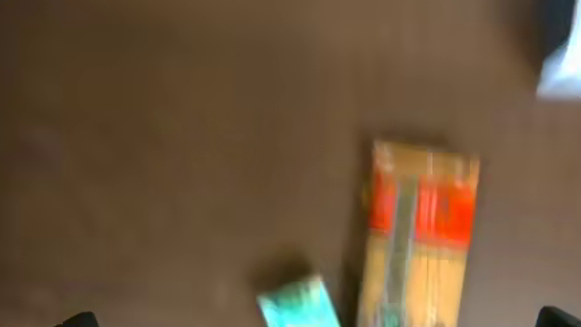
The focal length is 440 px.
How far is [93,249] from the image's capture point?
0.355 metres

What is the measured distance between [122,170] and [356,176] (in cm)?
19.3

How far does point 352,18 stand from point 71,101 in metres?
0.244

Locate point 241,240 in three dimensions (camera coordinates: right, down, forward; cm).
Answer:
(-4.0, 6.4, 36.0)

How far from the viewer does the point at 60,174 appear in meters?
0.360

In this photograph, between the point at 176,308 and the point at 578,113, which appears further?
the point at 578,113

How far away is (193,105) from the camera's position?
36.9 cm

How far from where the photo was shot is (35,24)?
14.59 inches

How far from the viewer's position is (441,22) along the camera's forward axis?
38.4cm

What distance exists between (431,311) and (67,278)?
11.29 inches

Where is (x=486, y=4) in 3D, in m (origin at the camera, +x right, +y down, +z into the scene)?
(0.179, -0.144, 0.388)

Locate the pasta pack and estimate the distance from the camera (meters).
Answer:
(417, 280), 0.323 meters

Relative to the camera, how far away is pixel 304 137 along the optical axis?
37.0 cm

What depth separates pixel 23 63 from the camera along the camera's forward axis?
0.367 meters

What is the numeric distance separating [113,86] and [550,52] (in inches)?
14.88

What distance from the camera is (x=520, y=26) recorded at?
15.24 inches

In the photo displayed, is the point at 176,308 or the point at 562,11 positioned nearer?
the point at 176,308
